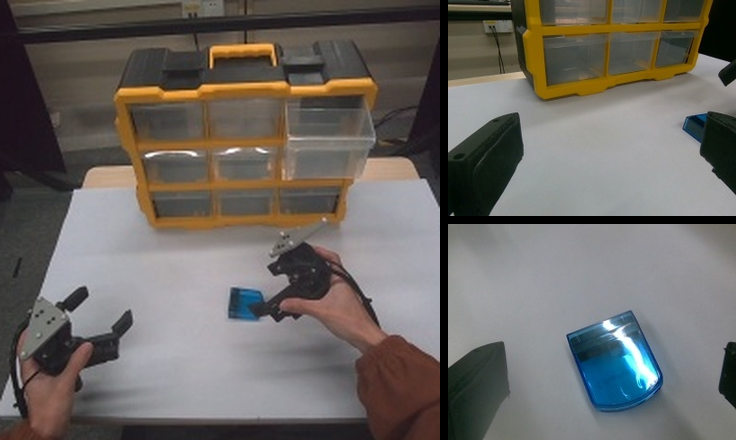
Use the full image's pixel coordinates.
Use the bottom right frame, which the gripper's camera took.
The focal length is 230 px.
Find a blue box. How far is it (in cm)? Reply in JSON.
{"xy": [614, 367], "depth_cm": 14.7}
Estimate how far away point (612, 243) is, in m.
0.226
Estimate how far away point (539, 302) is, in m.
0.205
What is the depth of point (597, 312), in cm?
19.0
